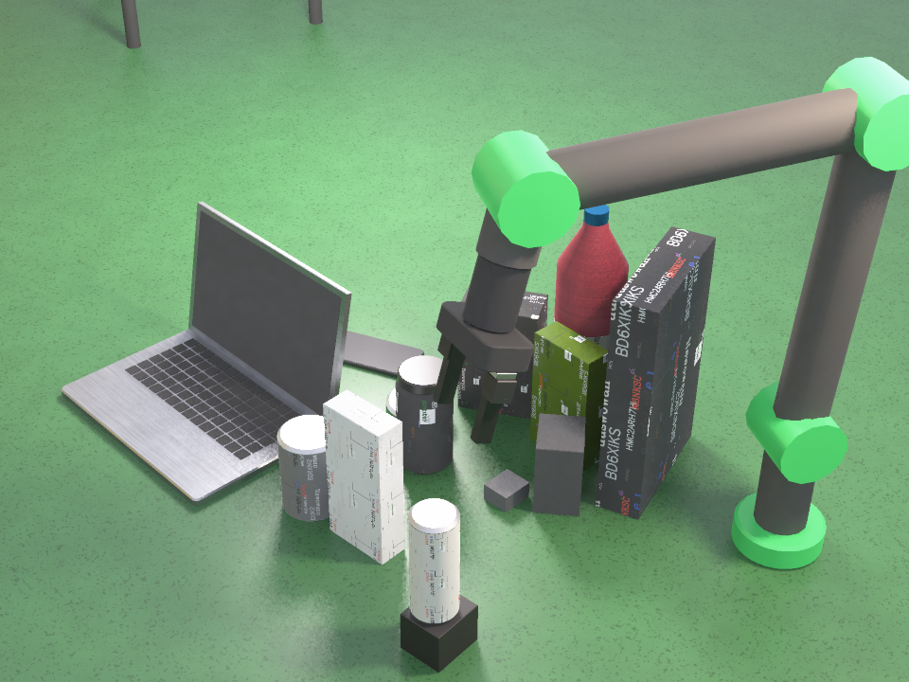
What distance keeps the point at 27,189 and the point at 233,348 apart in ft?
2.127

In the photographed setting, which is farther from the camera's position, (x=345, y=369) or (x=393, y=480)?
(x=345, y=369)

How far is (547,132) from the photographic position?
2.573m

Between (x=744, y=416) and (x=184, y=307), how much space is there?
0.819 m

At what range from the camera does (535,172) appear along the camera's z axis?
4.275 feet

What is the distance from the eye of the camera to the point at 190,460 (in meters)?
1.783

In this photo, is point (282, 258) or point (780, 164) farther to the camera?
point (282, 258)

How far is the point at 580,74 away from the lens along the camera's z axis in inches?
109.52

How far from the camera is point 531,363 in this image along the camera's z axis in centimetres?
182.5

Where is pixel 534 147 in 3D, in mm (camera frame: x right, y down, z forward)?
(75, -182, 1347)

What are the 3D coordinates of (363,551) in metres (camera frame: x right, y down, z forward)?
(-0.106, 0.245, 1.664)

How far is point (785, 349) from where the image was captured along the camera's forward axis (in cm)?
201.2

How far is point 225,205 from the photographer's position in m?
2.346

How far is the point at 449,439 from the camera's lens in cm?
176.6

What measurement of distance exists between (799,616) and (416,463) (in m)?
0.491

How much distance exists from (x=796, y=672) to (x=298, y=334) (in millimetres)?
743

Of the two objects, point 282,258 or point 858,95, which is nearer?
point 858,95
